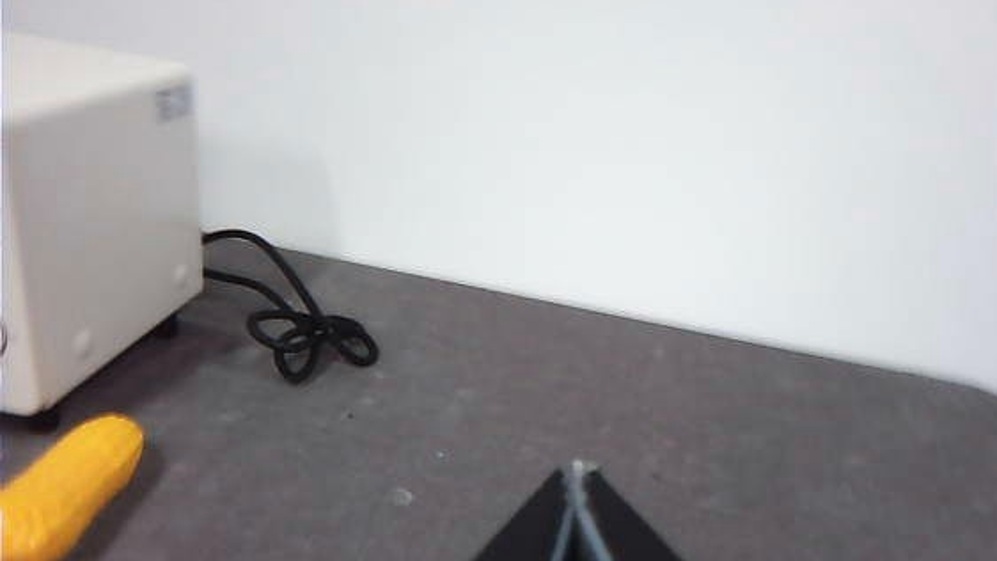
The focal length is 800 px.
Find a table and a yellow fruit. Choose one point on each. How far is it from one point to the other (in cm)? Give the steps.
Table: at (797, 442), depth ≈ 64.8 cm
Yellow fruit: at (62, 489), depth ≈ 40.6 cm
Offset in the image plane ≈ 43.7 cm
Depth offset = 64.8 − 40.6 = 24.2 cm
Total distance = √(offset in the image plane² + depth offset²) = √(43.7² + 24.2²) = 50.0 cm
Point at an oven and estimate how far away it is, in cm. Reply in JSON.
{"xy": [87, 212], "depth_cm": 47.5}
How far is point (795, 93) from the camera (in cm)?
71.3
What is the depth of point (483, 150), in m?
0.76
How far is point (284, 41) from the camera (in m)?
0.74
